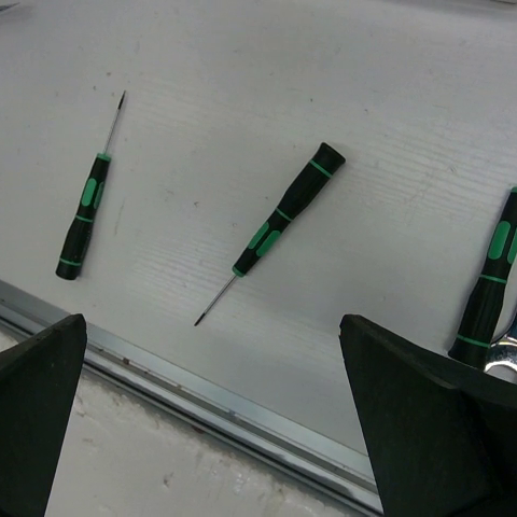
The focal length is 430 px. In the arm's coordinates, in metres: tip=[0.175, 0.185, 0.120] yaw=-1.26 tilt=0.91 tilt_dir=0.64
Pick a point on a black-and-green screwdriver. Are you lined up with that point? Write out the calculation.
Black-and-green screwdriver: pixel (78, 237)
Going straight down, the gripper lands at: (293, 298)
Gap right in the picture ≈ -0.157 m
Gap up in the picture ≈ 0.043 m
Picture right, in the arm's axes = (cos(yaw), sin(yaw)) = (cos(-1.26), sin(-1.26)) = (0.306, -0.952)
Picture up, in the arm's axes = (-sin(yaw), cos(yaw)) = (0.952, 0.306)
Move = gap right * picture right + gap up * picture up = -0.157 * (0.306, -0.952) + 0.043 * (0.952, 0.306) = (-0.007, 0.163) m
New position = tip + move = (0.175, 0.185) + (-0.007, 0.163) = (0.168, 0.348) m
Length of the move = sqrt((-0.007)^2 + 0.163^2) = 0.163 m
Lined up (within 0.02 m)? 0.163 >= 0.02, so no
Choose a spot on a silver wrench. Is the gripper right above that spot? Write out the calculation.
Silver wrench: pixel (516, 352)
Going straight down, the gripper lands at: (293, 298)
Gap right in the picture ≈ 0.121 m
Gap up in the picture ≈ -0.027 m
Picture right, in the arm's axes = (cos(yaw), sin(yaw)) = (cos(-1.26), sin(-1.26)) = (0.306, -0.952)
Picture up, in the arm's axes = (-sin(yaw), cos(yaw)) = (0.952, 0.306)
Move = gap right * picture right + gap up * picture up = 0.121 * (0.306, -0.952) + (-0.027) * (0.952, 0.306) = (0.011, -0.123) m
New position = tip + move = (0.175, 0.185) + (0.011, -0.123) = (0.186, 0.062) m
Length of the move = sqrt(0.011^2 + (-0.123)^2) = 0.123 m
Lined up (within 0.02 m)? 0.123 >= 0.02, so no
